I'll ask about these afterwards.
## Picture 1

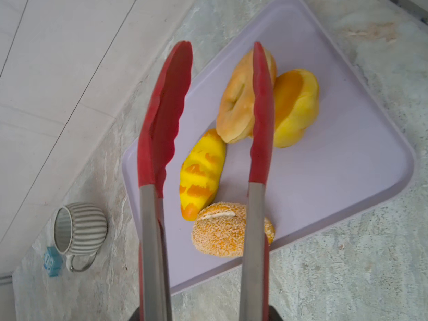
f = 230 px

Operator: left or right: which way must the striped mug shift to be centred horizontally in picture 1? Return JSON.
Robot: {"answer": "right"}
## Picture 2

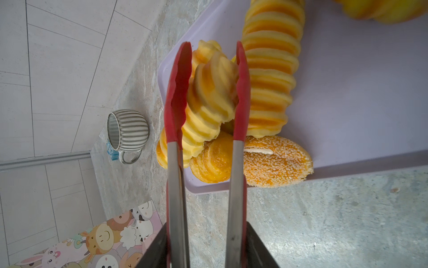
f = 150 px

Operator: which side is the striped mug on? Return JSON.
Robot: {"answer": "left"}
